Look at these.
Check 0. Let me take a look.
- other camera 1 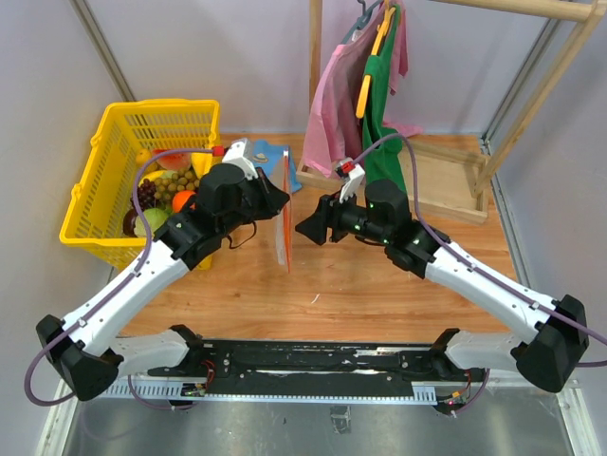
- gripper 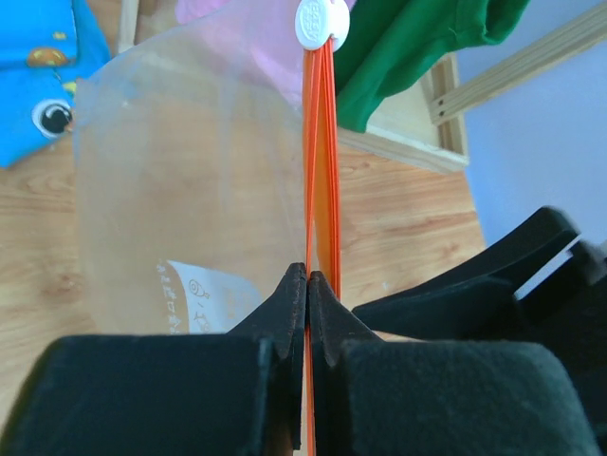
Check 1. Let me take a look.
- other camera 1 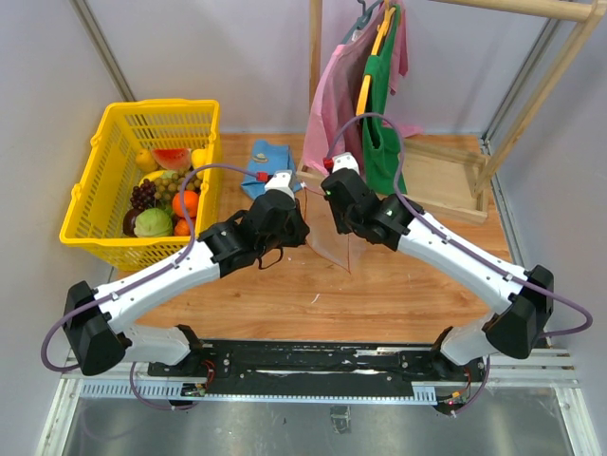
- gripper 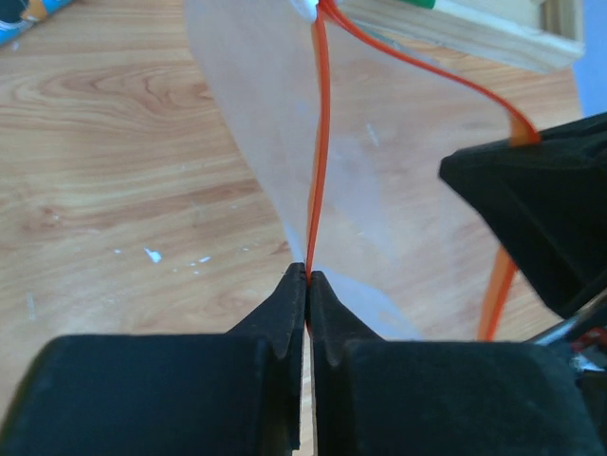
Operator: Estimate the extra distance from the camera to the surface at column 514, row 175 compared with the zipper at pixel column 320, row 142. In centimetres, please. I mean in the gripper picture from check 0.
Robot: About 61.7 centimeters further away.
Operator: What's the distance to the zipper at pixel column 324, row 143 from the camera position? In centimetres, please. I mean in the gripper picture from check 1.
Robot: Maybe 37.8 centimeters.
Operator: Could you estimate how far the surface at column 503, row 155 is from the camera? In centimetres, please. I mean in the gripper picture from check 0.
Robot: Somewhere near 71.9 centimeters.
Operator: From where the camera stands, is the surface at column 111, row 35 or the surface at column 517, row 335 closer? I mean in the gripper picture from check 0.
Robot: The surface at column 517, row 335 sits closer.
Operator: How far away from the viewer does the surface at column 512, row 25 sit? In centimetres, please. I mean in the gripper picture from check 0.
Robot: It's 25.9 centimeters away.
